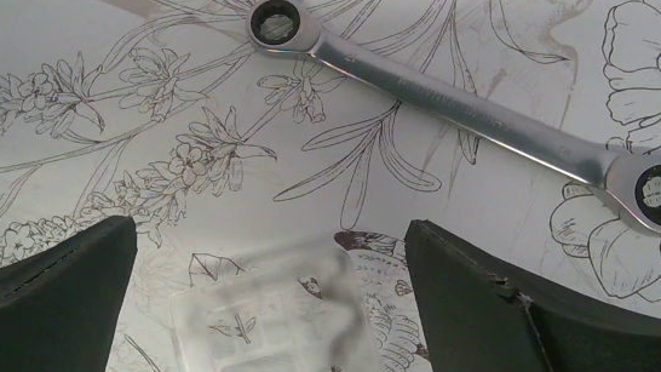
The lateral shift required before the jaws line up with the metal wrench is 162 mm right.
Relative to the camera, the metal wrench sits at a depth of 212 mm.
